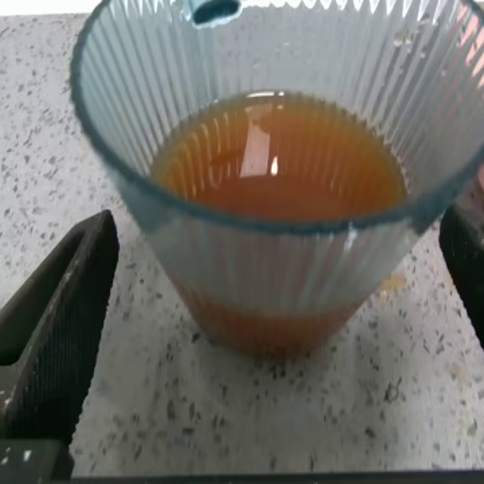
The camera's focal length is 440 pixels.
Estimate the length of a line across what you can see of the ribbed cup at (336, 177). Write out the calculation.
True size ≈ 5.8 cm
Endpoints: (113, 177), (472, 177)
Size in the image = 472 − 113 = 359 px
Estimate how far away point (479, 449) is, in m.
0.146
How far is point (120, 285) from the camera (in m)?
0.178
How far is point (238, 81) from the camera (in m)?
0.131
